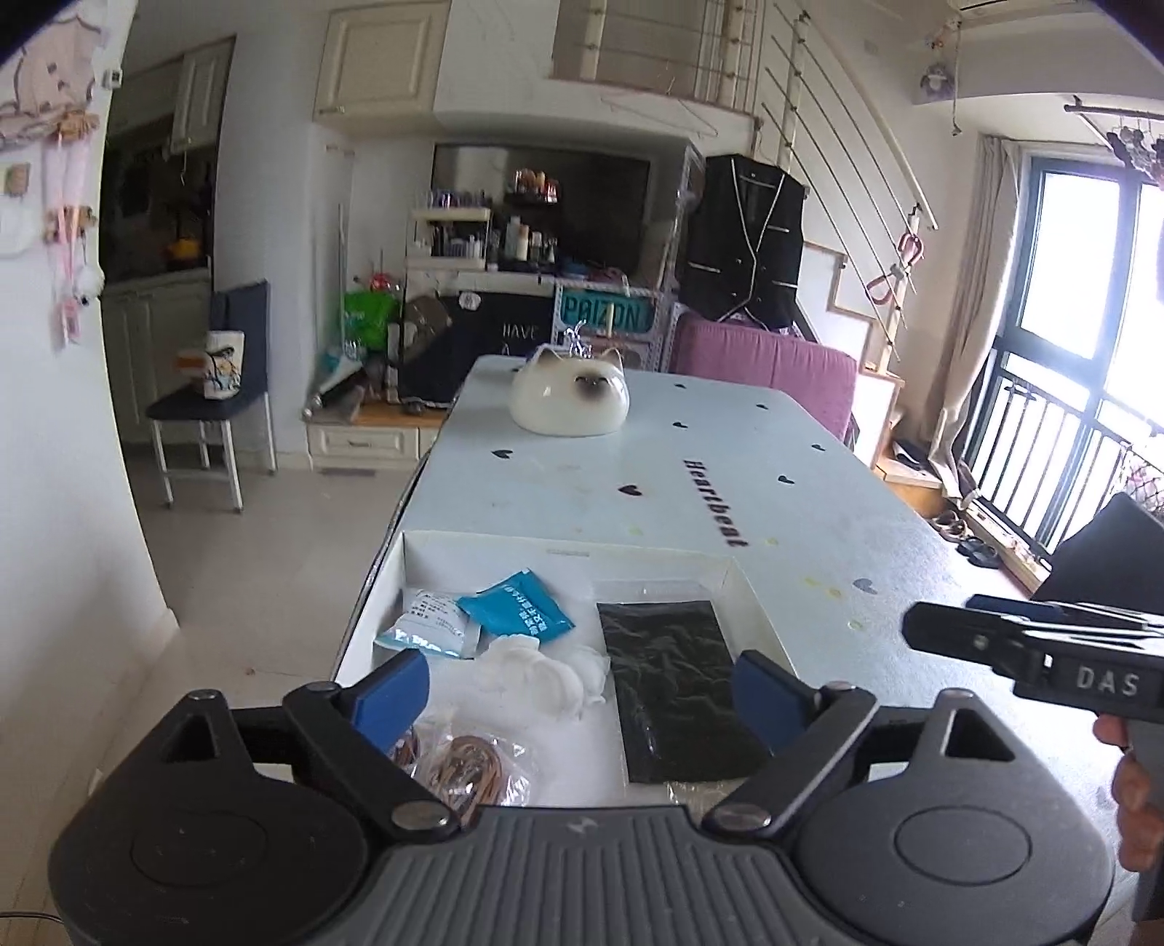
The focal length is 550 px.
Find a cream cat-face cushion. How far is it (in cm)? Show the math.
Position in the image: (564, 395)
Opposite edges: (511, 390), (628, 394)
Apparent span = √((628 − 511)² + (394 − 390)²) = 117 px
True span ≈ 16.8 cm
Distance = focal length × true span ÷ apparent span = 550 × 16.8 ÷ 117 = 79.0 cm
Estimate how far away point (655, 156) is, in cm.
192.0
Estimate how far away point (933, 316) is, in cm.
233.0
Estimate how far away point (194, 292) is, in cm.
167.7
